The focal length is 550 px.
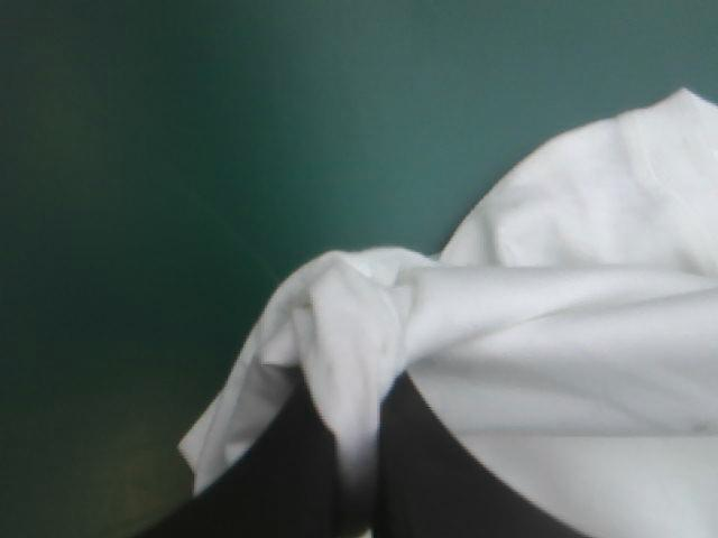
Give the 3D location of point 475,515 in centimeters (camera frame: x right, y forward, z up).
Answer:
(1.3, 6.2, -3.0)

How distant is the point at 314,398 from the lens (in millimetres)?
93

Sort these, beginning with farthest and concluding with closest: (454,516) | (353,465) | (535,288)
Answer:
(535,288)
(353,465)
(454,516)

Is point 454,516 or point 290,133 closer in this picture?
point 454,516

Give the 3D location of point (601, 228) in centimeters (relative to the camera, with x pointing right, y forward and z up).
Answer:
(8.4, 18.9, 0.5)

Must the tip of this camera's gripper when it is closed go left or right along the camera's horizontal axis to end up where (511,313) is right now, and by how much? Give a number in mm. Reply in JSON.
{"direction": "right", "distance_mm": 47}

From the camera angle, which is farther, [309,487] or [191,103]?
[191,103]

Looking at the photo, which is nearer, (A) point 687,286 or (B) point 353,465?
(B) point 353,465

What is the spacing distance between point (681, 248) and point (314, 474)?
163 millimetres

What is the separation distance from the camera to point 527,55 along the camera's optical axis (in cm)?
20.8

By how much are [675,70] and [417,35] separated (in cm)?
9.5

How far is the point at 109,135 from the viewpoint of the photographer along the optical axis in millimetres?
209

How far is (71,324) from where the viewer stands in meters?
0.20

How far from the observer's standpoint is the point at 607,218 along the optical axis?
0.19 metres

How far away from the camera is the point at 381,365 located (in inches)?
4.08

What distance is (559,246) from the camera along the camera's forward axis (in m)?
0.19

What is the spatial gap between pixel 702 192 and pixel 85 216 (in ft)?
0.71

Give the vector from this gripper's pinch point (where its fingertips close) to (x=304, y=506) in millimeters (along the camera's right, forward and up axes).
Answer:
(-7, -56, 1)

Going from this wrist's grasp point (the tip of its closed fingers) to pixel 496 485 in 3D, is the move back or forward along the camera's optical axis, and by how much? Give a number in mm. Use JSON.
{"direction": "back", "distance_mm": 51}

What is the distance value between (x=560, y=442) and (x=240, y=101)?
0.16 metres

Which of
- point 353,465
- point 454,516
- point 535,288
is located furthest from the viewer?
point 535,288

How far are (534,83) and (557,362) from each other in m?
0.10

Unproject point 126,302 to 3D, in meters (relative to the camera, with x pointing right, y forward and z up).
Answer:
(-0.082, 0.201, -0.022)

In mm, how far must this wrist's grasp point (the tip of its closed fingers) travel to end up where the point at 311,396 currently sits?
28

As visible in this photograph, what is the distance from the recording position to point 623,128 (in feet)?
0.65

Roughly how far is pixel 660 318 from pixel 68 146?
0.21 meters

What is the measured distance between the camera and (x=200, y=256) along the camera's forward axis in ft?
0.66
